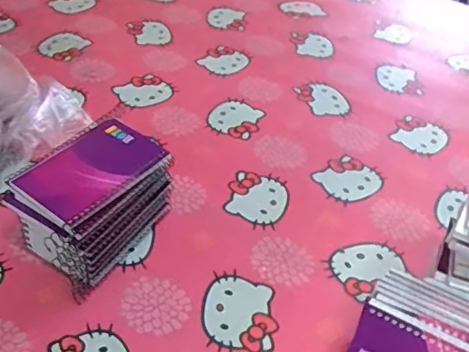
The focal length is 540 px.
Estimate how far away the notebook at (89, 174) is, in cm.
51.1
